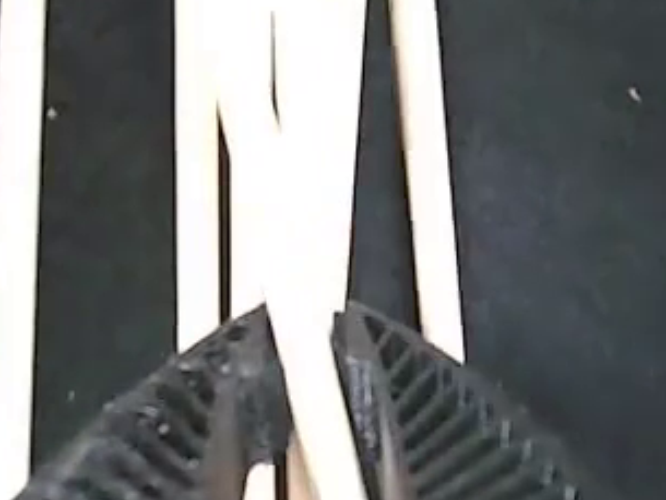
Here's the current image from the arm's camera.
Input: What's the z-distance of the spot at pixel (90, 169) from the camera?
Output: ~141 mm
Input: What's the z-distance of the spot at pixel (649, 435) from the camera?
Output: ~152 mm
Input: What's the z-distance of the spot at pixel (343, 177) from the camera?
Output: ~143 mm
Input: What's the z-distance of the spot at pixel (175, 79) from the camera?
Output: ~140 mm
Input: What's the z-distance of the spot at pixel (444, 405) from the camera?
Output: ~109 mm
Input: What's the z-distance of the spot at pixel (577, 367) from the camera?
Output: ~150 mm
